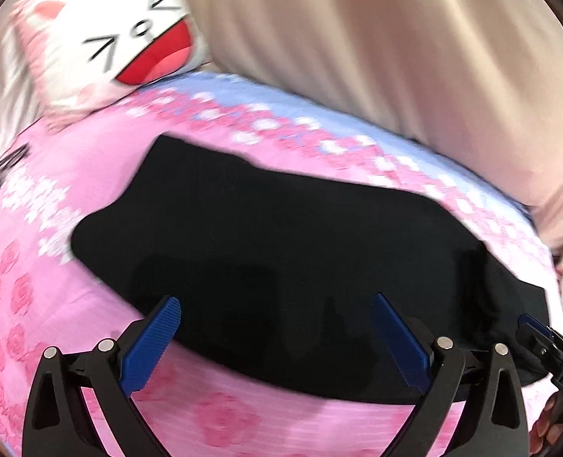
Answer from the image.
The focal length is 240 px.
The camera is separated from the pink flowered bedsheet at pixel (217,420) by 10.4 centimetres.
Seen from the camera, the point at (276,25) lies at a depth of 29.2 centimetres.
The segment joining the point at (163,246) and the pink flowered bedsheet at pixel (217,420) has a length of 12.5 centimetres.
